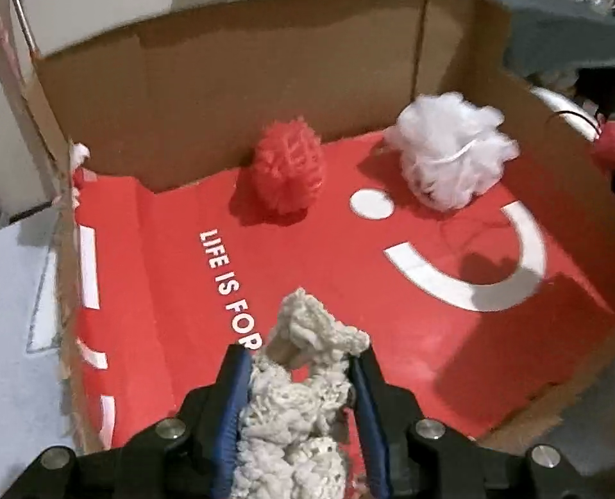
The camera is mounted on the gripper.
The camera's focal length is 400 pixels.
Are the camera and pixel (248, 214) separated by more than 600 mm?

nope

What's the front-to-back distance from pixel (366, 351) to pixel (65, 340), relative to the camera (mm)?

39

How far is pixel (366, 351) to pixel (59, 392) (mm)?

197

